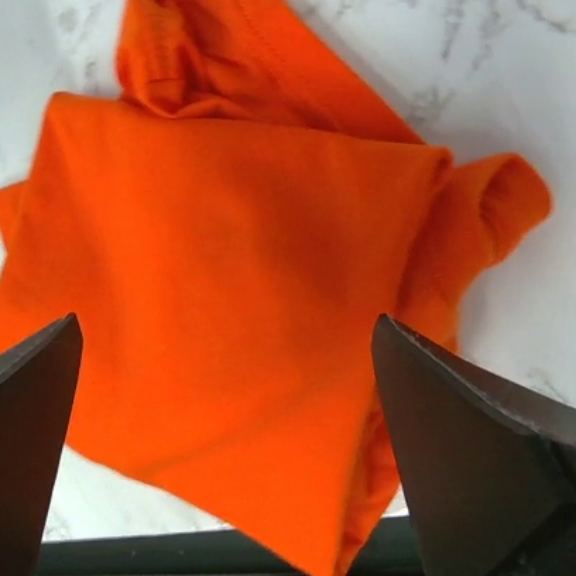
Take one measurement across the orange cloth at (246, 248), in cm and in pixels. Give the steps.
True size: about 20.7 cm
Edge pixels: (124, 472), (347, 66)
Size in pixels = sqrt((347 - 124)^2 + (472 - 66)^2) = 463 px
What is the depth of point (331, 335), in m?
0.182
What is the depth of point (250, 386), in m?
0.205
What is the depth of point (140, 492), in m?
0.311
